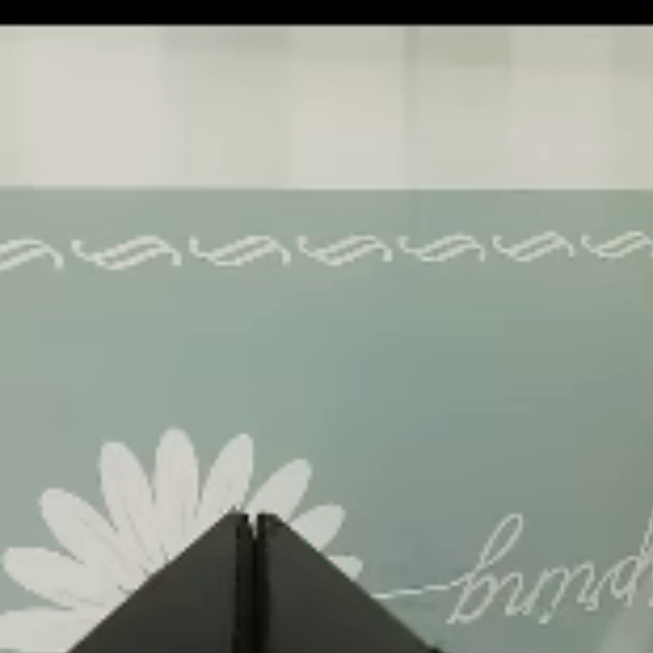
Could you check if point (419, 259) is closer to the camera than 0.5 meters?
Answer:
yep
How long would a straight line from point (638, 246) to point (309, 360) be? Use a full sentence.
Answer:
Point (309, 360) lies at a distance from point (638, 246) of about 0.131 meters.
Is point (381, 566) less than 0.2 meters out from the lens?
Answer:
nope
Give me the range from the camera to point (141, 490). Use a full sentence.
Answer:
The range from the camera to point (141, 490) is 0.299 meters.
